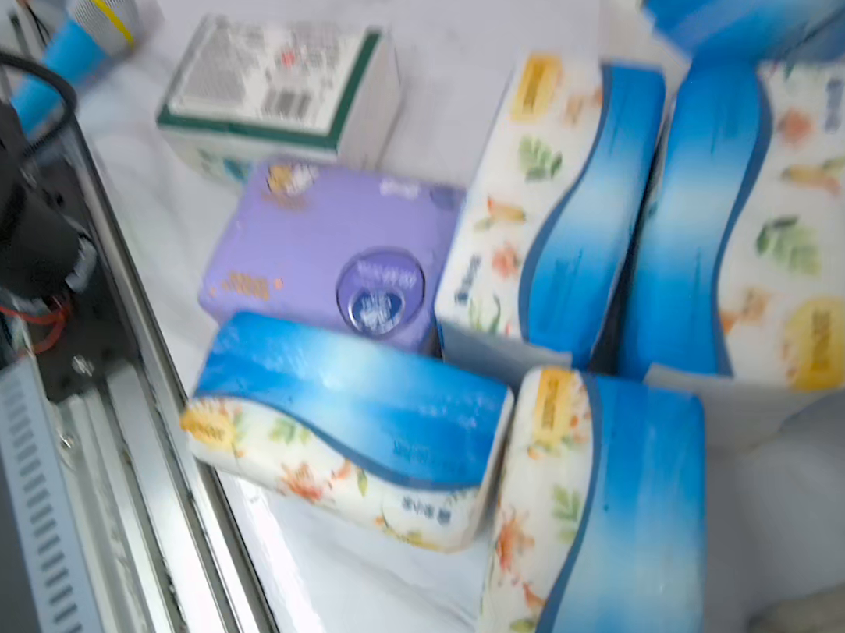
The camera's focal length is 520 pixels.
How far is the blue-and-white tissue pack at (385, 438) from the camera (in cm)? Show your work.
Real size ≈ 13.5 cm
Edges: (201, 373), (493, 477)
Size in the image = √((493 − 201)² + (477 − 373)²) = 310 px
Depth = focal length × real size / size in the image = 520 × 13.5 / 310 = 22.6 cm
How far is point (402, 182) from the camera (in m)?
0.29
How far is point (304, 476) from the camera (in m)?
0.22
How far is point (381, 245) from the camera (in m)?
0.28
